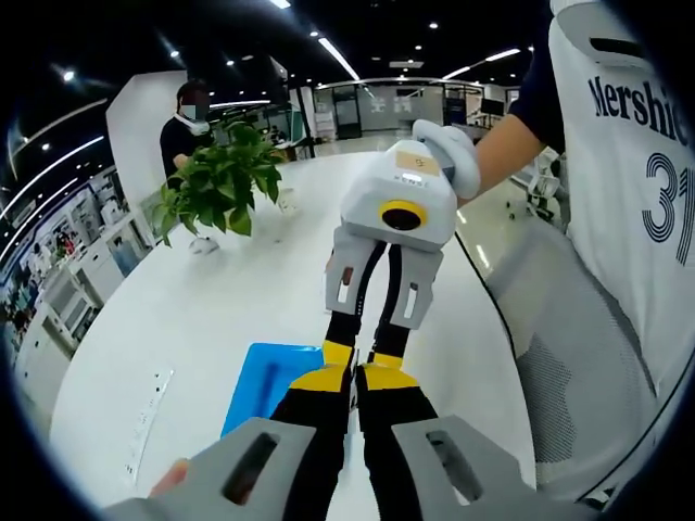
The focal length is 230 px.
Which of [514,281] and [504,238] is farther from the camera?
[504,238]

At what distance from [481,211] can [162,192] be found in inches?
108.76

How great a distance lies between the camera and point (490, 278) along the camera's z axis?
1.262 feet

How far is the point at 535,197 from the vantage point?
176.1 centimetres

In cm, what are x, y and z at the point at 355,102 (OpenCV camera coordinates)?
(10.4, -440.3, 522.3)

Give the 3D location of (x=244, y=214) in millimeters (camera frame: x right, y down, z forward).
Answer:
(-254, -113, 494)

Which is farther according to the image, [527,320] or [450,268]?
[450,268]

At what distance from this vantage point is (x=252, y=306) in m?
0.42

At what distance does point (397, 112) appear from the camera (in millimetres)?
5215

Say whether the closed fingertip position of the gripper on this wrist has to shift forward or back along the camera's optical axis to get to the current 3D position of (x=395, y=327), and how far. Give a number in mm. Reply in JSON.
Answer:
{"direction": "forward", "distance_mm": 38}

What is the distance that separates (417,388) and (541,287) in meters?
0.33

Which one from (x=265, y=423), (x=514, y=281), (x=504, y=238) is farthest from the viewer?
(x=504, y=238)

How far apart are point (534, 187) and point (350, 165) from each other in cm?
179.7

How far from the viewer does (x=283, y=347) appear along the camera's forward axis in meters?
0.28

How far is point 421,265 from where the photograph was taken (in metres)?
0.17

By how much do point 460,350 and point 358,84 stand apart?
6.76m

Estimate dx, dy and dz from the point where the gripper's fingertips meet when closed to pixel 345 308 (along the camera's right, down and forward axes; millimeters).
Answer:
(-8, -26, 43)

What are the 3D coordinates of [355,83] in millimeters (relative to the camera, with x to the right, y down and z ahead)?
(102, -4887, 4857)

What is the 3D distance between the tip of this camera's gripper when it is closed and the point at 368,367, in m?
0.009

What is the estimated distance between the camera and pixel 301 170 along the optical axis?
1292 mm

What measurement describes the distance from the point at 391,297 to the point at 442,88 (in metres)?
6.85

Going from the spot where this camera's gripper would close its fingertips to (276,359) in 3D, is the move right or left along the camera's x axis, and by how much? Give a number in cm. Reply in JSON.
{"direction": "left", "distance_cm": 11.3}

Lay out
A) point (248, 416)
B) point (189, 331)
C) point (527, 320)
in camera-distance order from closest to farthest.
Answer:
point (248, 416)
point (527, 320)
point (189, 331)

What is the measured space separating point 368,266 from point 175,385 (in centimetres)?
39.7

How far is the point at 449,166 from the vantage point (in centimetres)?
12.2

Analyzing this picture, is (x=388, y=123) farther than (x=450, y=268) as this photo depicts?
Yes

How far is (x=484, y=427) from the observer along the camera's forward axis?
0.628 ft
